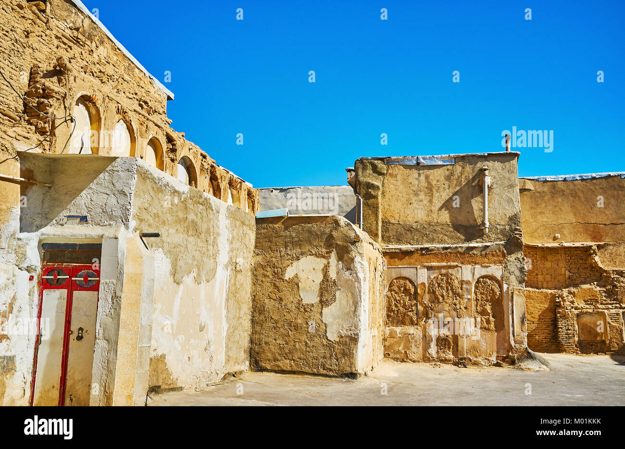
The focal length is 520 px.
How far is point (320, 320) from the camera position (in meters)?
9.87

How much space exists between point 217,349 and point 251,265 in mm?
2057

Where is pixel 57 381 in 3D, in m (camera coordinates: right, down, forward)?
(-2.98, 1.84, 6.12)

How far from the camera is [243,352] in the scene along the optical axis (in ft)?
32.2

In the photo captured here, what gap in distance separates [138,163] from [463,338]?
32.9ft

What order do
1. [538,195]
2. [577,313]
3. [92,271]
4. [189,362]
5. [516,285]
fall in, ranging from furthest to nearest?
1. [538,195]
2. [577,313]
3. [516,285]
4. [189,362]
5. [92,271]

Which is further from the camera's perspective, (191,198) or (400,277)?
(400,277)

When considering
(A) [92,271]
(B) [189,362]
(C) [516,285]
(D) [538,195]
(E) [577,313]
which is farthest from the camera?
(D) [538,195]

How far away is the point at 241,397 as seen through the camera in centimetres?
766

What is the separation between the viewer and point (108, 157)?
6535mm

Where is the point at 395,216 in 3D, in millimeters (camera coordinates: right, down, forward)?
(2357, -225, 14891)

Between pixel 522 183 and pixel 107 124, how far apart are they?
17539mm

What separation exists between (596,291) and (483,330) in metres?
7.62

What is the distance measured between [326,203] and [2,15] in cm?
1807

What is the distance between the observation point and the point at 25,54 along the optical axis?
830cm

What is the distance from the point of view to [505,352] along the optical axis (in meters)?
13.4

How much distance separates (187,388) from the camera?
25.2 feet

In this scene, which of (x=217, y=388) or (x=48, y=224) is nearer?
(x=48, y=224)

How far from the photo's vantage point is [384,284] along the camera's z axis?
14.2 meters

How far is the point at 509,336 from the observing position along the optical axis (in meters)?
13.4

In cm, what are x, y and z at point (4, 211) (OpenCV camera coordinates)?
(-368, -16, 626)

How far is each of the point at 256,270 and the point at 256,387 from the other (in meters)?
2.49

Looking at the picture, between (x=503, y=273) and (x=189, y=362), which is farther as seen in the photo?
(x=503, y=273)
